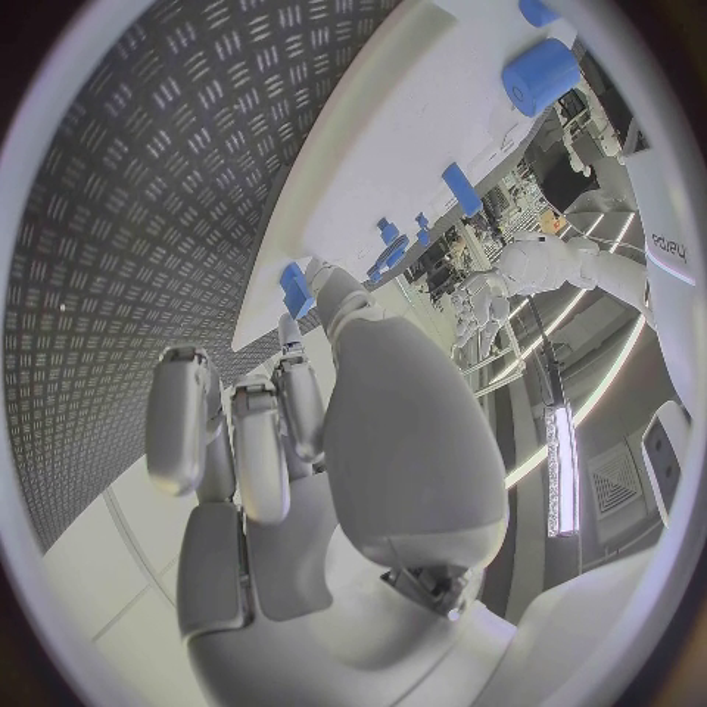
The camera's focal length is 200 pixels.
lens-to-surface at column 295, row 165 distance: 6.9 centimetres
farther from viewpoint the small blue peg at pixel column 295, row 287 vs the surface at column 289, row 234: the small blue peg at pixel column 295, row 287
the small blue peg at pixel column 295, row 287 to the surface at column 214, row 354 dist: 9.7 centimetres
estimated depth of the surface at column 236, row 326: 14.9 centimetres
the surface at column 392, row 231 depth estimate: 12.9 centimetres
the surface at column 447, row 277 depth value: 181.2 centimetres
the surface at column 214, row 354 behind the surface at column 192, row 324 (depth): 5.4 centimetres
